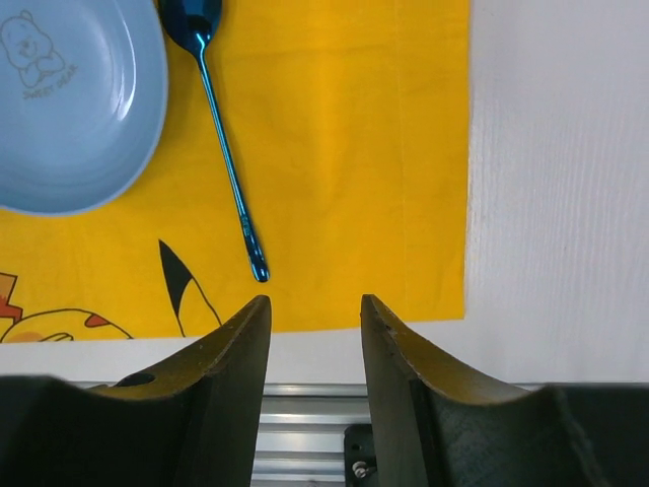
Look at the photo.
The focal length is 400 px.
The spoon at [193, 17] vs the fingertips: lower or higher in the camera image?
higher
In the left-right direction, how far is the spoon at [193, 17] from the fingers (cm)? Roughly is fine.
left by 7 cm
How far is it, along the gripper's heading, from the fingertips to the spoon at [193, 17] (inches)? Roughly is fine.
7 in
